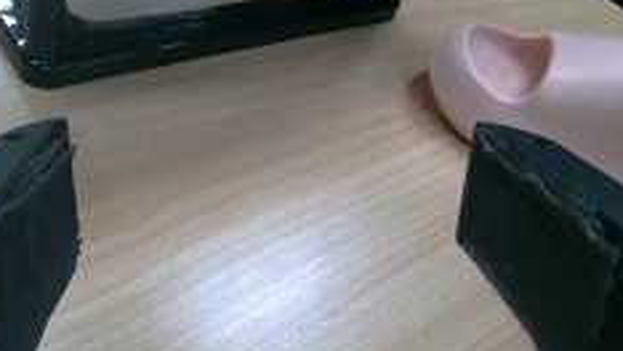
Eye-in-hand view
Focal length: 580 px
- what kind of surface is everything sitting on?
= a light wood-grain surface
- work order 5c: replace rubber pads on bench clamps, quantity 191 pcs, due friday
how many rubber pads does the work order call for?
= it calls for 191 pcs.
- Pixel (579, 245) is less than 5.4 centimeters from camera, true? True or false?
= False
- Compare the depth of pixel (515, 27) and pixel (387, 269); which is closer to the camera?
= pixel (387, 269)
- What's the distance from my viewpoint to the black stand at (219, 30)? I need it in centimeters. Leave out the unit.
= 32.0
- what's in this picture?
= a gripper's two dark fingers are open over a light wooden surface, with a glossy black frame-like object and a smooth pink object with an opening behind them.
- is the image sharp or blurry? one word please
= blurry
